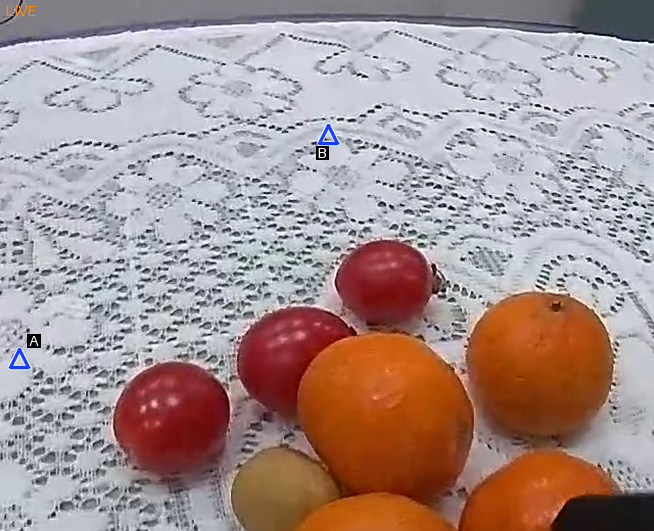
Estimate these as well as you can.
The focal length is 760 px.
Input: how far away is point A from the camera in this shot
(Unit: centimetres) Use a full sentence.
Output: The estimated depth of point A from the camera is 23.4 centimeters.
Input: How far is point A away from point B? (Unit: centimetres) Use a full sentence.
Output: Measured point to point, point A and point B are 17.6 centimeters apart.
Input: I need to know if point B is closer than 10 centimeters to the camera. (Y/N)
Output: N
